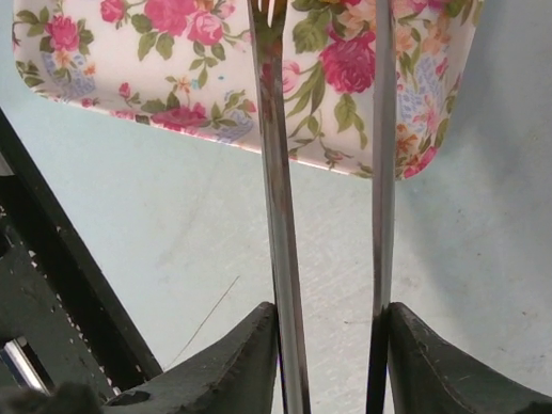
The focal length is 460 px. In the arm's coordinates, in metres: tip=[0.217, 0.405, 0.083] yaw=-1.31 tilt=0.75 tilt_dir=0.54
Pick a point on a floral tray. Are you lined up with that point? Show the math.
Floral tray: at (138, 59)
Going straight down, the gripper lands at: (370, 268)
Error right in the picture ≈ -0.114 m
Error up in the picture ≈ 0.102 m
Picture right, in the arm's axes = (cos(yaw), sin(yaw)) = (cos(-1.31), sin(-1.31)) = (0.258, -0.966)
Picture up, in the arm's axes = (-sin(yaw), cos(yaw)) = (0.966, 0.258)
Move = error right × picture right + error up × picture up = -0.114 × (0.258, -0.966) + 0.102 × (0.966, 0.258) = (0.069, 0.136) m
Goal = tip + move = (0.217, 0.405) + (0.069, 0.136) = (0.286, 0.541) m
Distance to move = √(0.069² + 0.136²) = 0.153 m
Lined up (within 0.02 m)? 0.153 ≥ 0.02, so no
